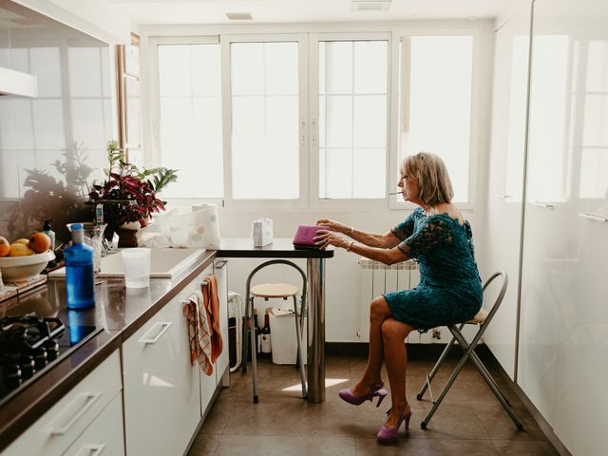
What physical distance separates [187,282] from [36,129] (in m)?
0.90

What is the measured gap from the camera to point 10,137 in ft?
7.40

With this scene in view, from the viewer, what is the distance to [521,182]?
10.4 ft

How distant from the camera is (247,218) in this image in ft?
13.3

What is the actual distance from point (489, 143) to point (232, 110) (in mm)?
1774

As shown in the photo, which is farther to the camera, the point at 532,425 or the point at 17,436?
the point at 532,425

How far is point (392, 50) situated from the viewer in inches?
153

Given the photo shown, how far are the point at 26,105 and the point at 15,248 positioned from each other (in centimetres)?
64

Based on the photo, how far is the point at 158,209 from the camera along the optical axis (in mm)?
3168

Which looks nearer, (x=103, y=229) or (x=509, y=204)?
(x=103, y=229)

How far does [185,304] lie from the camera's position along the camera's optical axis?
2432mm

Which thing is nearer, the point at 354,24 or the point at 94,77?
the point at 94,77

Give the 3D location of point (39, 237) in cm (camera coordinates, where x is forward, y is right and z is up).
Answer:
(213, -97, -3)

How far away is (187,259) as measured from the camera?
269 centimetres

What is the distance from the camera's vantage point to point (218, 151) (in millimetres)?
4109

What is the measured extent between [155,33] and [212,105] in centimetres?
61

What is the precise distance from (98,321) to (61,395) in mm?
470

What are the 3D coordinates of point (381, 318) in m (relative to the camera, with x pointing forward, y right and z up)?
(2.95, 0.39, -0.46)

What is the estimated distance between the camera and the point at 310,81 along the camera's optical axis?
3.95 m

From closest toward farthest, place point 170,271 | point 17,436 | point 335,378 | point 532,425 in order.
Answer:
point 17,436 < point 170,271 < point 532,425 < point 335,378

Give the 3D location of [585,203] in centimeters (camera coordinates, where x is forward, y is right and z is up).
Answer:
(237, 115, 10)

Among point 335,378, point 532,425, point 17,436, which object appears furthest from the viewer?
point 335,378

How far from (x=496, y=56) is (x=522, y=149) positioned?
0.91m
